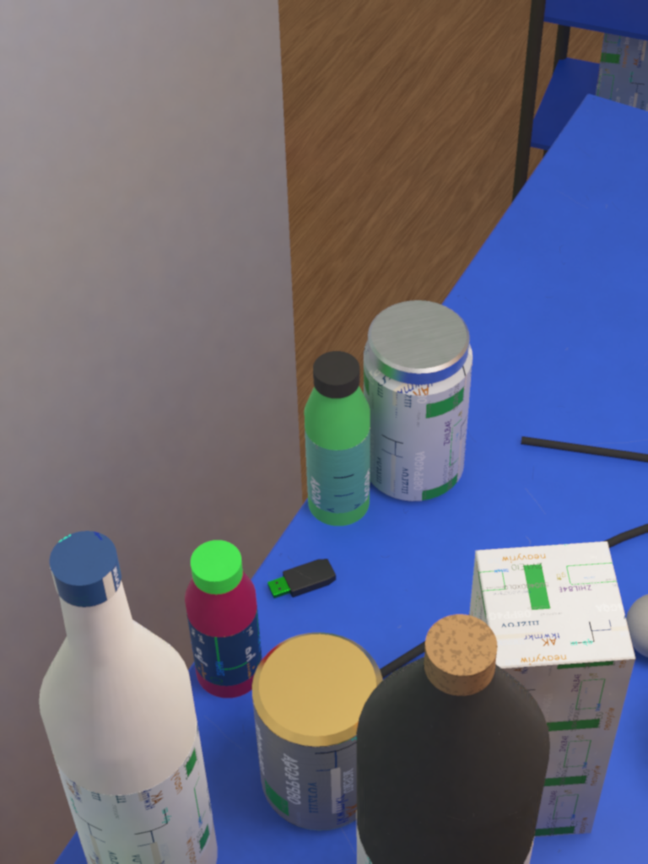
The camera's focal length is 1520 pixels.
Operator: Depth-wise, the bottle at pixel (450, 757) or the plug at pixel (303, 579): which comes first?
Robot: The bottle.
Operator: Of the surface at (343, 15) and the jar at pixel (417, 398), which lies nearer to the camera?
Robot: That's the jar at pixel (417, 398).
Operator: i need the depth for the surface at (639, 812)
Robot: Approximately 36.0 in.
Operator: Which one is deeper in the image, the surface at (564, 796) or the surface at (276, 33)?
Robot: The surface at (276, 33) is deeper.
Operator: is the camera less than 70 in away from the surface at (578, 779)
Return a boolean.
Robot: true
